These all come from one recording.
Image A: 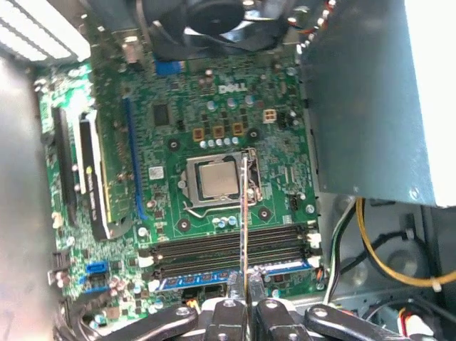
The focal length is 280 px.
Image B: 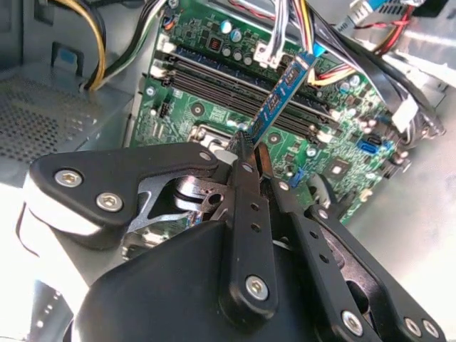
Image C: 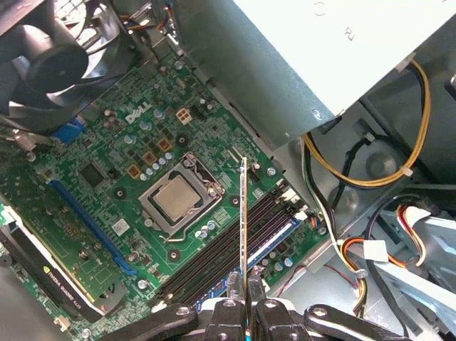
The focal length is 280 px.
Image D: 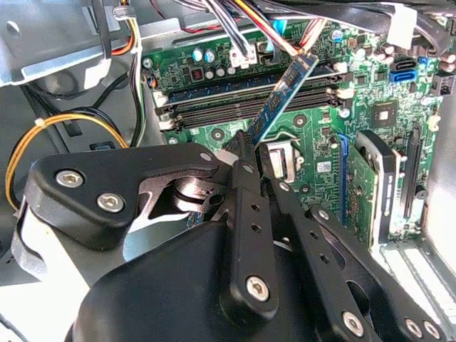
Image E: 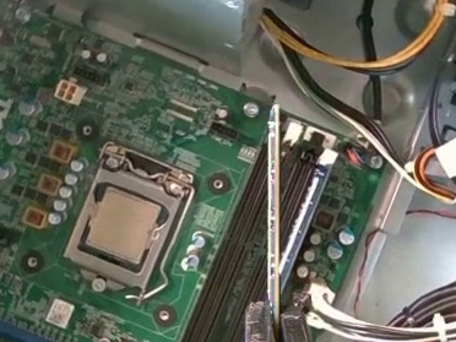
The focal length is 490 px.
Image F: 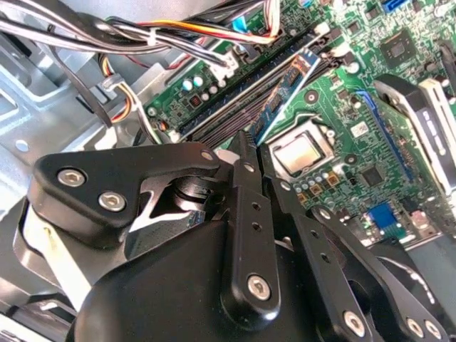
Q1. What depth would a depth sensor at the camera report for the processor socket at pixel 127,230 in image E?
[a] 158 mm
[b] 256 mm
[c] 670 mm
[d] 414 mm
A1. b

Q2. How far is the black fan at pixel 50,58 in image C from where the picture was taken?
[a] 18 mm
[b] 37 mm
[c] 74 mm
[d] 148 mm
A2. d

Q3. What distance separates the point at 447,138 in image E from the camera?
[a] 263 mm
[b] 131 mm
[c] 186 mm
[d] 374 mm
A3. a

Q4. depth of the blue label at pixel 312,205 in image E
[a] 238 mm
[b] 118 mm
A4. a

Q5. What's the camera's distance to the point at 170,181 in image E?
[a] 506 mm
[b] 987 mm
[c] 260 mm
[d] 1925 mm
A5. c

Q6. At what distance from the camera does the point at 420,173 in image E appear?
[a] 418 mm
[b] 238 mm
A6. b

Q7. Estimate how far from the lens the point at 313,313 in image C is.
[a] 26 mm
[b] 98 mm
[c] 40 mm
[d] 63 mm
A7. b

